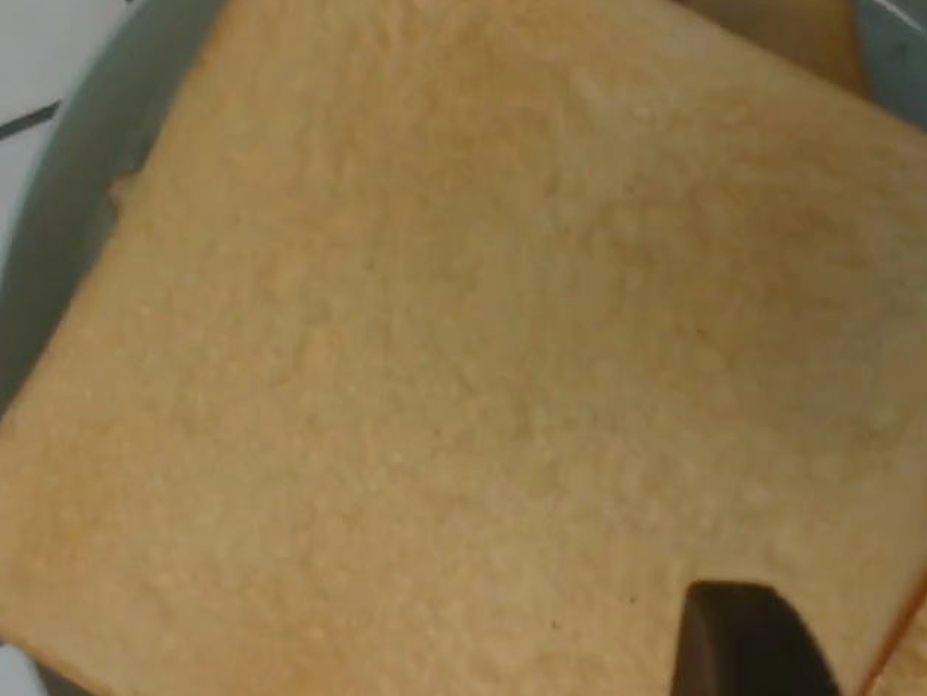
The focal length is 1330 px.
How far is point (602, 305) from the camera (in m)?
0.164
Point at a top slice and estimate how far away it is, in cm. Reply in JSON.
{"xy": [566, 327], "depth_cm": 16.4}
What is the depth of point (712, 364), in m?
0.162
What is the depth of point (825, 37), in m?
0.192
